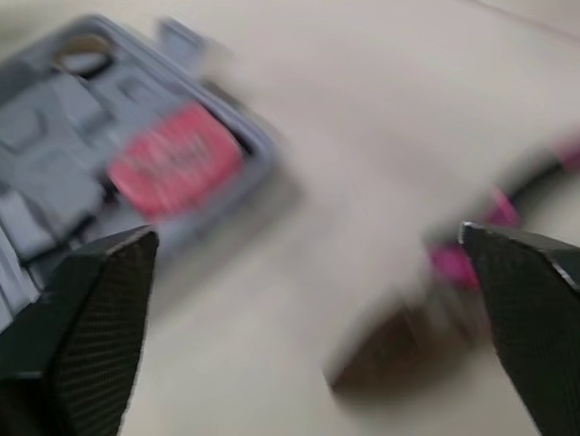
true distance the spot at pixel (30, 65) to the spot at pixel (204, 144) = 16.5 centimeters
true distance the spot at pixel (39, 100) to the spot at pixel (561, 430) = 30.8 centimeters
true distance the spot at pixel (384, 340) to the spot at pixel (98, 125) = 19.4 centimeters
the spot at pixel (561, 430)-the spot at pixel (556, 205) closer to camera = The spot at pixel (561, 430)
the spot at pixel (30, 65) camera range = 28.6 centimeters
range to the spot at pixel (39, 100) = 27.6 centimeters
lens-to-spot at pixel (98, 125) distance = 24.9 centimeters
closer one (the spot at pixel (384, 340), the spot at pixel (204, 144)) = The spot at pixel (384, 340)
